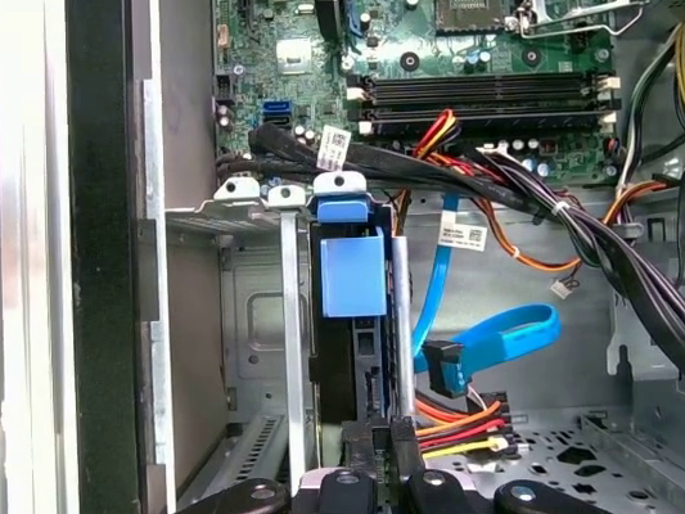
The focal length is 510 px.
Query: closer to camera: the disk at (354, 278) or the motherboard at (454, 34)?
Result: the disk
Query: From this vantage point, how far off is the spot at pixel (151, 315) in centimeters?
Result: about 15.9 cm
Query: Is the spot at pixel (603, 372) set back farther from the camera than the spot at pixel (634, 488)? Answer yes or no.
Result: yes
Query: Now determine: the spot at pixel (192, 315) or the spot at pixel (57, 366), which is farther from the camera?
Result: the spot at pixel (57, 366)
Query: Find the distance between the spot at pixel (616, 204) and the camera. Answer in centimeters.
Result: about 28.5 cm
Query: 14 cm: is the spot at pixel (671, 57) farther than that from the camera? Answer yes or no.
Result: yes
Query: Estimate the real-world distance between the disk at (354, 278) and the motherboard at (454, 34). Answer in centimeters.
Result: about 21.0 cm
